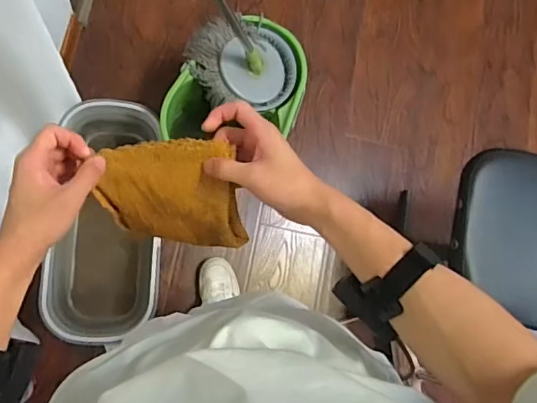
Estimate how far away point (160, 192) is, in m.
0.48
